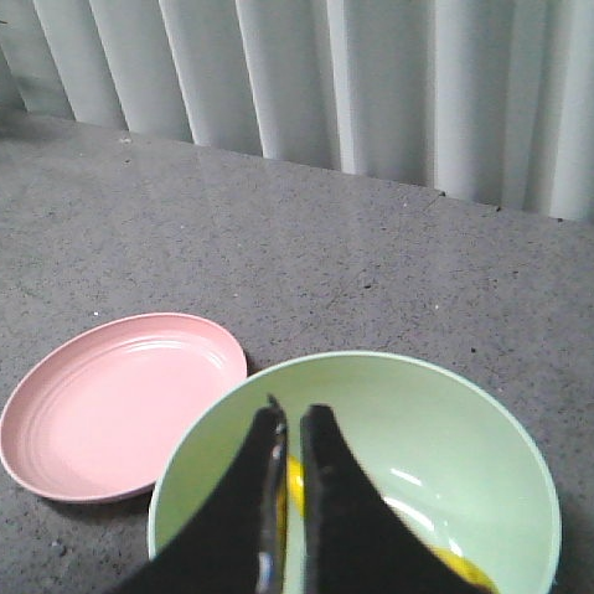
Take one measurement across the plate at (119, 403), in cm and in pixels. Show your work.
Physical size: about 18.8 cm
Opposite edges: (35, 493), (188, 315)
Size in pixels = sqrt((188 - 35)^2 + (493 - 315)^2) = 235 px
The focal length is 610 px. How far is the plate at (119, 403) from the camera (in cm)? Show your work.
Depth = focal length * physical size / size in pixels = 610 * 18.8 / 235 = 48.8 cm
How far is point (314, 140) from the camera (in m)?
0.803
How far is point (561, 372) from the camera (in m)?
0.464
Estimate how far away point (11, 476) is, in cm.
46.6
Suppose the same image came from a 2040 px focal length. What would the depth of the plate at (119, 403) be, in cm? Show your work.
Depth = focal length * physical size / size in pixels = 2040 * 18.8 / 235 = 163.2 cm
